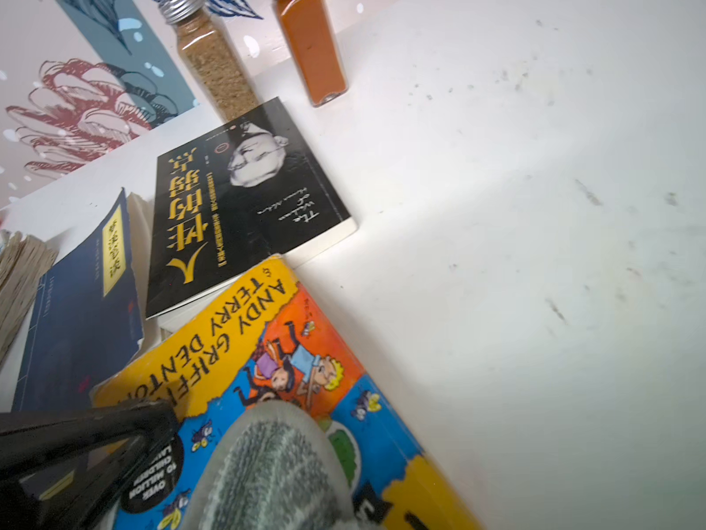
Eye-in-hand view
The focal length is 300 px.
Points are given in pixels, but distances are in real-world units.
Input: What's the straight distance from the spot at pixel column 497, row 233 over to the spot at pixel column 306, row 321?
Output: 11cm
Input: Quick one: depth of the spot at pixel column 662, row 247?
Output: 14cm
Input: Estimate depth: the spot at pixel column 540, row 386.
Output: 12cm
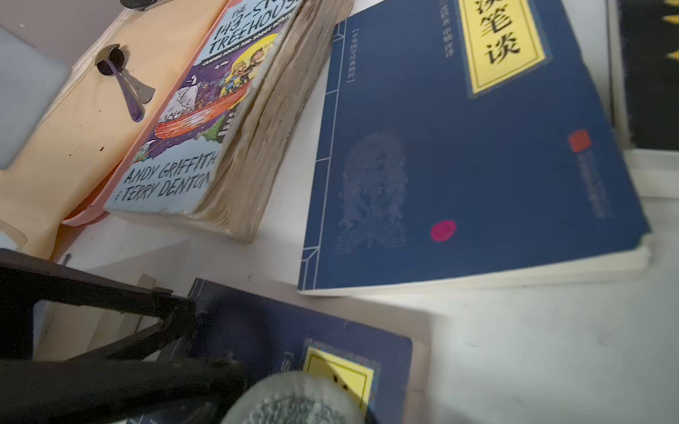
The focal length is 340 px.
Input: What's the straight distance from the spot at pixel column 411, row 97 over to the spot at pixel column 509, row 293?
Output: 9cm
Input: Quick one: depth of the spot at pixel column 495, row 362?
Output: 10cm
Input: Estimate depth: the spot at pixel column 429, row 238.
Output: 11cm
